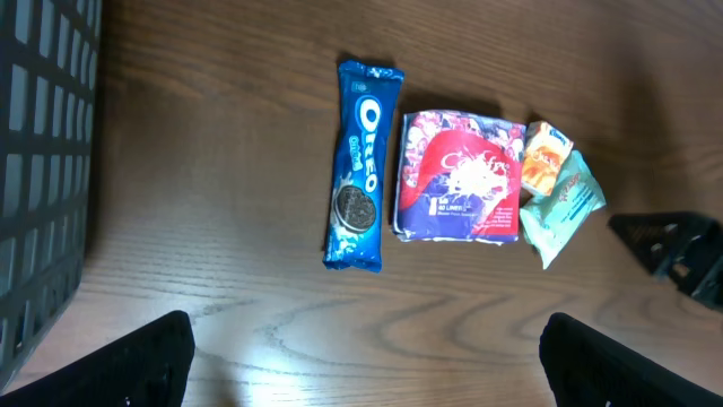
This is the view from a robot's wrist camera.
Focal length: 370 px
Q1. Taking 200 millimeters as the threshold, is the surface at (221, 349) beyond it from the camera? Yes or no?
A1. yes

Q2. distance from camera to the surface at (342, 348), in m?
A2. Roughly 0.39 meters.

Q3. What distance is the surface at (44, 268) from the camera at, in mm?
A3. Estimated at 202 millimeters.

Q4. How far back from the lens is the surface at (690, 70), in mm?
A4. Roughly 518 millimeters from the viewpoint.

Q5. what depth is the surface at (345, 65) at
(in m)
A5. 0.34 meters, roughly.

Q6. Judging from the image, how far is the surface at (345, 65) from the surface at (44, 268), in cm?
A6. Just about 27 centimeters.

